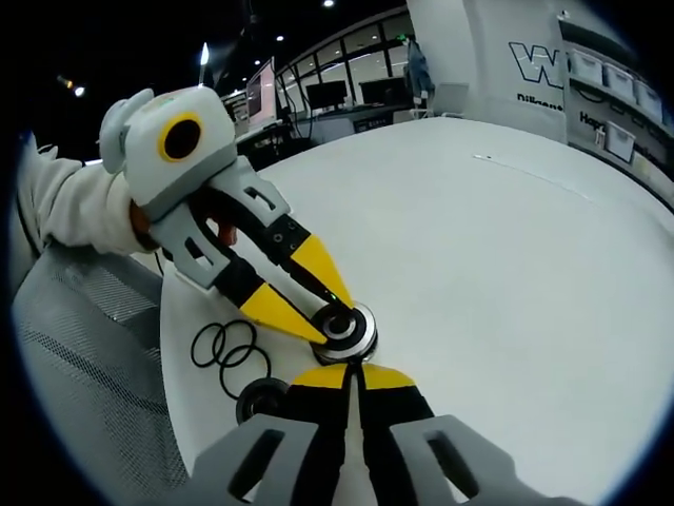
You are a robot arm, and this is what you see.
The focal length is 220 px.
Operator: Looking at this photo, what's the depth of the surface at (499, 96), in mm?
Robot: 1331 millimeters
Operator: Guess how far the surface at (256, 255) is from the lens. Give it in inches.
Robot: 9 inches
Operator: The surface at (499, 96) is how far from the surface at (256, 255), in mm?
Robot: 2466 millimeters
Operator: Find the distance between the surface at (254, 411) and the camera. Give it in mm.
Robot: 91 millimeters
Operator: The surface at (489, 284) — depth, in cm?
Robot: 15 centimeters
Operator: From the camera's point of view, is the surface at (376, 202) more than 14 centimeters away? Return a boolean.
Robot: true
